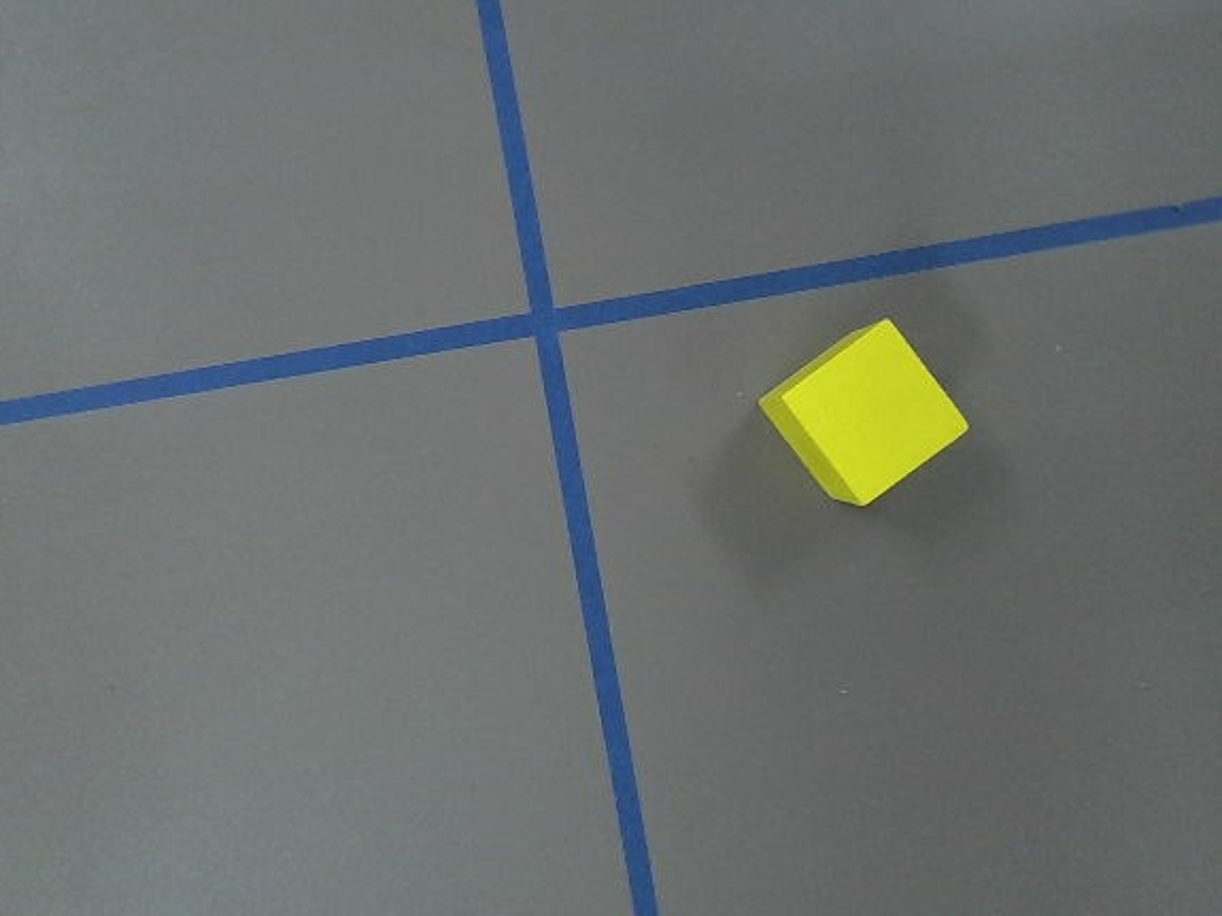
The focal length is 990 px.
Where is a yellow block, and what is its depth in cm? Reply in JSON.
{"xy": [866, 413], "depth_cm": 37.2}
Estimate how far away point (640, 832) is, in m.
0.41
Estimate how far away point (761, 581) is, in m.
0.42
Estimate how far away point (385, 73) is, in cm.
42.9
